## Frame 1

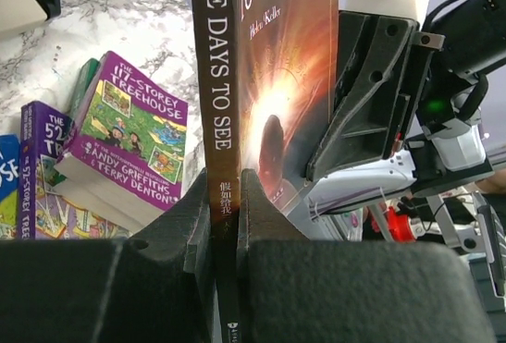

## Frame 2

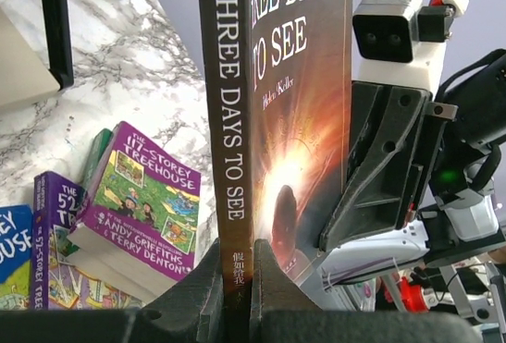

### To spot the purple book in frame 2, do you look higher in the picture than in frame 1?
no

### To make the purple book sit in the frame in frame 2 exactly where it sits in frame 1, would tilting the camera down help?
yes

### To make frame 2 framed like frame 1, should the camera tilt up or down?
down

